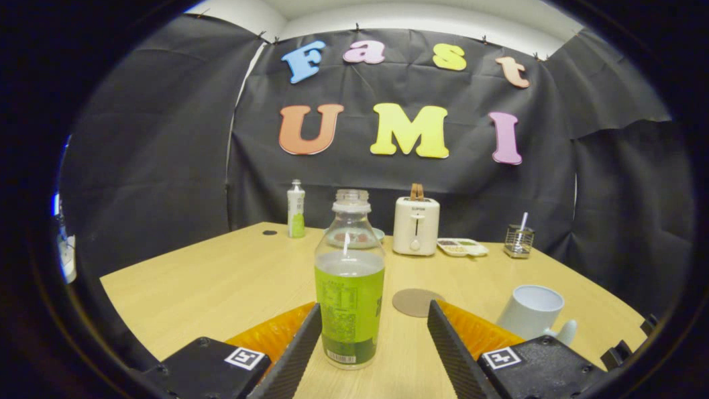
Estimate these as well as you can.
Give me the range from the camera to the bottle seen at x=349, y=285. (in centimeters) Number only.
15.0
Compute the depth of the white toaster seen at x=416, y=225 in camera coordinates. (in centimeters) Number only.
56.6
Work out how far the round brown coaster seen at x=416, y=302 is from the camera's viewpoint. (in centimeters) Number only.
33.6
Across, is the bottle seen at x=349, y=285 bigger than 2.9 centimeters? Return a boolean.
True
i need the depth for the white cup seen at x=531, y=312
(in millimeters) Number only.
162
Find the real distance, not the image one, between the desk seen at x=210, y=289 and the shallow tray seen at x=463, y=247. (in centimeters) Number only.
65.9
